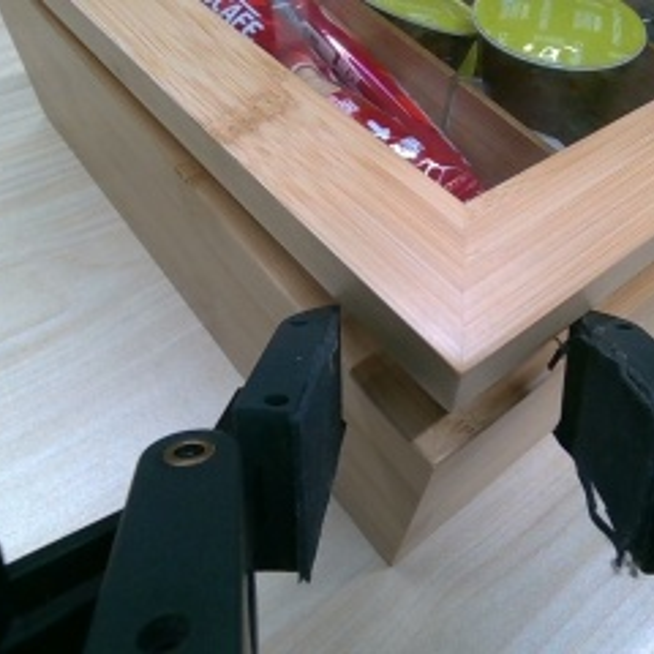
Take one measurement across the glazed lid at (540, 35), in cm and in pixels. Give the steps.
Real size ~ 4.9 cm
Edge pixels: (483, 35), (644, 35)
Apparent size = 644 - 483 = 161 px
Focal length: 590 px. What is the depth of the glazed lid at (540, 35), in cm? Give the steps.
Distance = focal length * real size / apparent size = 590 * 4.9 / 161 = 18.0 cm
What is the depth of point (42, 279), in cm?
20.0
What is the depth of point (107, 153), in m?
0.185
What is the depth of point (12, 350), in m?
0.184
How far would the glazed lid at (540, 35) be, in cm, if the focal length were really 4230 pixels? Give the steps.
Distance = focal length * real size / apparent size = 4230 * 4.9 / 161 = 128.7 cm
